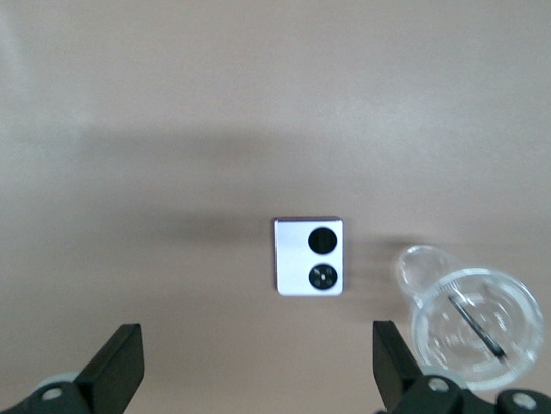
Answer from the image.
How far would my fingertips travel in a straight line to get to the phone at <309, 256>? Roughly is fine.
Looks like 27 centimeters.
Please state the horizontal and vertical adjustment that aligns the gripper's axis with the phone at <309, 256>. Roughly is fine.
Go 4 centimeters to the right and 5 centimeters down.
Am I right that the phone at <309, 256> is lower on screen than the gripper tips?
No.
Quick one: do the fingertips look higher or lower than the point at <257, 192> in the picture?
In the picture, the fingertips appear lower than the point at <257, 192>.
